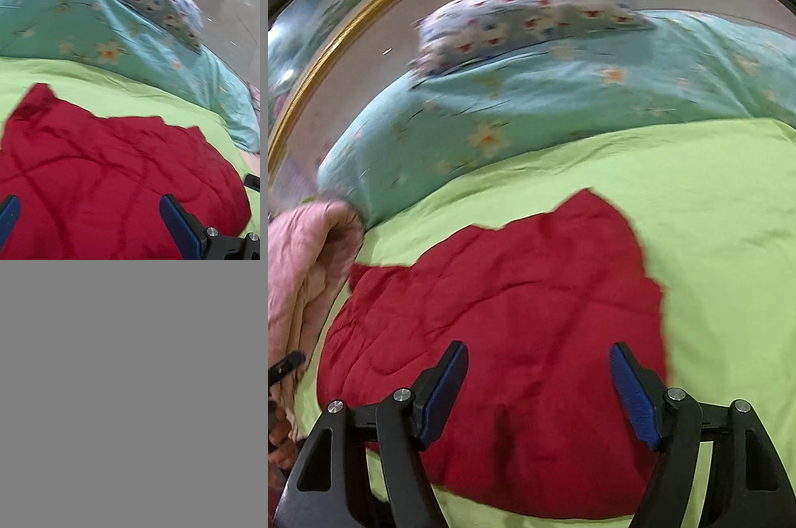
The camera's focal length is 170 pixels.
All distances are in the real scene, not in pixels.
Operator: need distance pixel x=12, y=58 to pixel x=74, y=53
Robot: 21 cm
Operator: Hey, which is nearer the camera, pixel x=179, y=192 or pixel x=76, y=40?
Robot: pixel x=179, y=192
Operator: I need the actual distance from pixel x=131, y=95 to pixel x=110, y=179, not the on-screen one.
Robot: 49 cm
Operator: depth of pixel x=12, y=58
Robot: 43 cm
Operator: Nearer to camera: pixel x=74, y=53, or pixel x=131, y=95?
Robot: pixel x=74, y=53
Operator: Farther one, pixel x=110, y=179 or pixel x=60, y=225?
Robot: pixel x=110, y=179
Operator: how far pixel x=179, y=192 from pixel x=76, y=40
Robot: 53 cm
